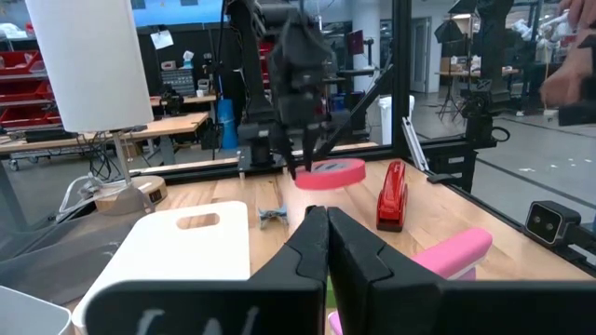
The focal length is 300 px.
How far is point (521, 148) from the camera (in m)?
3.353
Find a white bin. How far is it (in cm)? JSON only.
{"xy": [32, 316], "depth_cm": 25.4}
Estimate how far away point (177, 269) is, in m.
0.392
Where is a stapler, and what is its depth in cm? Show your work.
Location: (394, 192)
Endpoints: (379, 194), (406, 197)
Size in pixels = √((406 - 379)² + (197 - 194)²) = 27 px
Physical size ≈ 4.2 cm
Depth = focal length × physical size / size in pixels = 300 × 4.2 / 27 = 46.7 cm
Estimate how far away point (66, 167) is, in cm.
375.8
